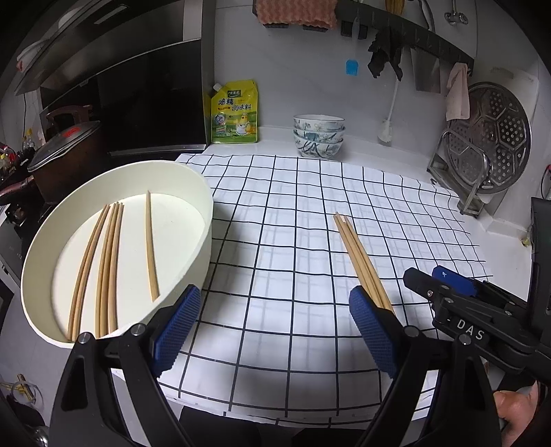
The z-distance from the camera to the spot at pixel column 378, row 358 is 6.9 centimeters.
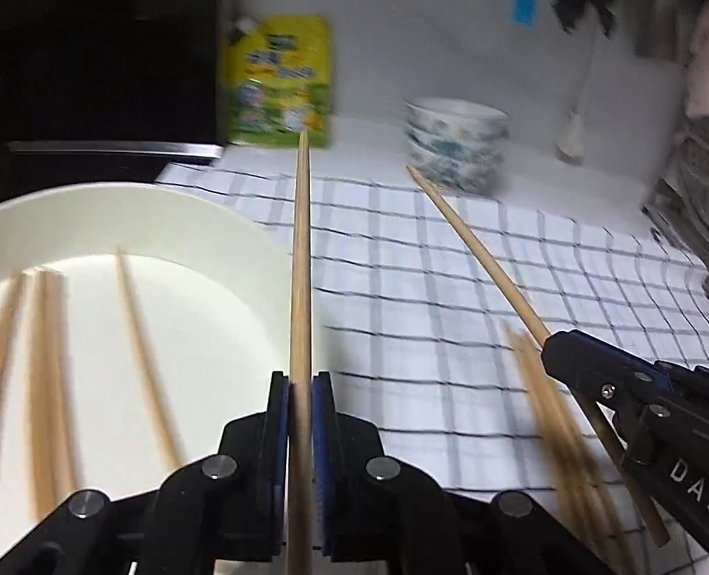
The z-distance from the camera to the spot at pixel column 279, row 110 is 50.1 centimeters.
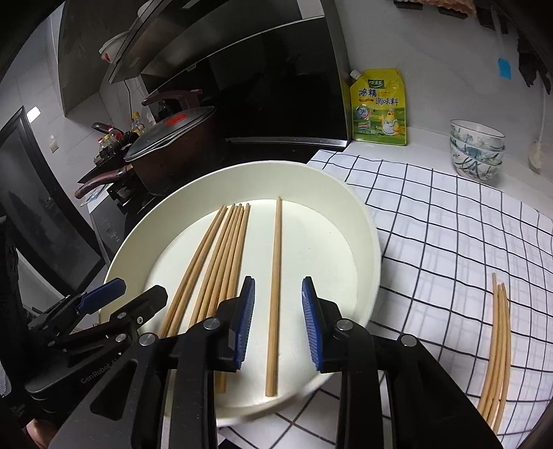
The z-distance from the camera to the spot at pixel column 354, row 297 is 17.3 centimeters.
